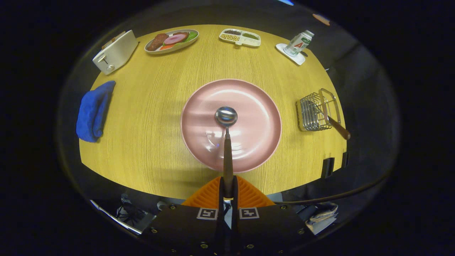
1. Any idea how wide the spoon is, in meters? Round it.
0.04m
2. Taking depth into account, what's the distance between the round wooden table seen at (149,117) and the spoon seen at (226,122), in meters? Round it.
0.17m
